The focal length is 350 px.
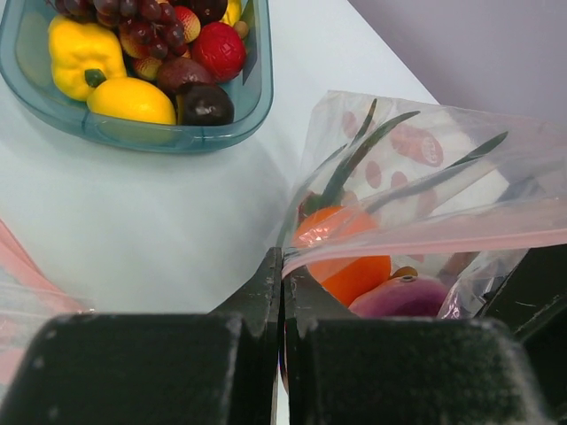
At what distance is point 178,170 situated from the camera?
38.3 cm

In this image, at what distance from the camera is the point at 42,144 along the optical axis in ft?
1.131

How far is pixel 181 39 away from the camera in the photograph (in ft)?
1.152

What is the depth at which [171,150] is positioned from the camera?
0.325m

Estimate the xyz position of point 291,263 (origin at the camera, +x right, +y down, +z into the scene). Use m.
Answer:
(0.002, 0.019, 0.122)

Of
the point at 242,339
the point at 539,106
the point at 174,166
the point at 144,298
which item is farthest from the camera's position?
the point at 539,106

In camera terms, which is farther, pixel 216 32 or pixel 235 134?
pixel 216 32

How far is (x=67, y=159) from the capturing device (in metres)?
0.347

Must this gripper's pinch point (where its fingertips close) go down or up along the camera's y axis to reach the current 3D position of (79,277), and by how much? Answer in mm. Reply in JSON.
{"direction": "down", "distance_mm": 44}

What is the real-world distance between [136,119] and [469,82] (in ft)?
1.728

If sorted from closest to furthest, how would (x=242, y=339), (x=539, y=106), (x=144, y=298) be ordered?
(x=242, y=339) → (x=144, y=298) → (x=539, y=106)

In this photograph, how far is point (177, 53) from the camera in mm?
369

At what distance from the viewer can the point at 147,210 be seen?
1.163 ft

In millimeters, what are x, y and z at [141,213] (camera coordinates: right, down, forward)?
(-149, 4, 351)

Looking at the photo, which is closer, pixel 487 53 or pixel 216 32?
pixel 216 32

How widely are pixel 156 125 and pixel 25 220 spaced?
151 millimetres

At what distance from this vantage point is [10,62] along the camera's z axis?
0.287 meters

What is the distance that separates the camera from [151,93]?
0.342m

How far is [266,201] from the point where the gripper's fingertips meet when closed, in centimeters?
25.7

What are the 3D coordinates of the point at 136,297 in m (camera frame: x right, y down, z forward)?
(-0.141, 0.082, 0.320)

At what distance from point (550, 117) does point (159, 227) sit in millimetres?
584

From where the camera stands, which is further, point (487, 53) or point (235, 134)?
point (487, 53)

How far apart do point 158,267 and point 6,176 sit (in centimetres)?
16.5

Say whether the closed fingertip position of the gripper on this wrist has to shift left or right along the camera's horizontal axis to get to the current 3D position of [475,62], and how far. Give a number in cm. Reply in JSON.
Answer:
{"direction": "right", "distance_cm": 30.3}

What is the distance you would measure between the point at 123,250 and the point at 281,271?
268 mm

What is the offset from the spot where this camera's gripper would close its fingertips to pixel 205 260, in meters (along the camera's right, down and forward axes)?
(-0.082, 0.035, 0.204)

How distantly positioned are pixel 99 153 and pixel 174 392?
388 millimetres
